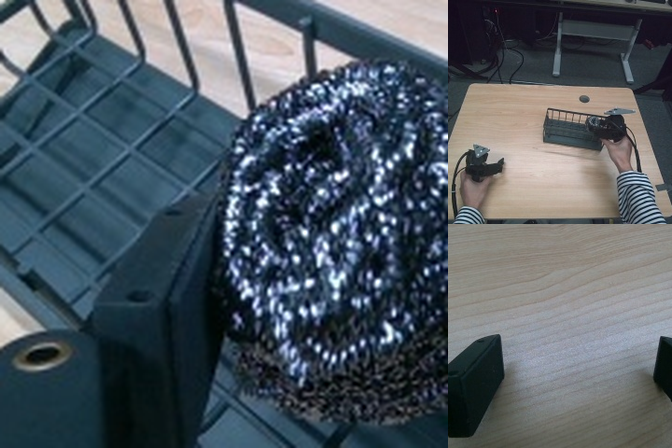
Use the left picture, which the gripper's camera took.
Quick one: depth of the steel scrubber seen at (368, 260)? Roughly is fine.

Estimated at 0.08 metres.

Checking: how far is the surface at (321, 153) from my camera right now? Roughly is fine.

It's about 0.09 metres away.

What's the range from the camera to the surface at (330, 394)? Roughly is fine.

The surface at (330, 394) sits about 0.09 metres away.

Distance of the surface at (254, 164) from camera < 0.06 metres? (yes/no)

No.

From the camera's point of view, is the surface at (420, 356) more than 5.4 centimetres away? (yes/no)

Yes.

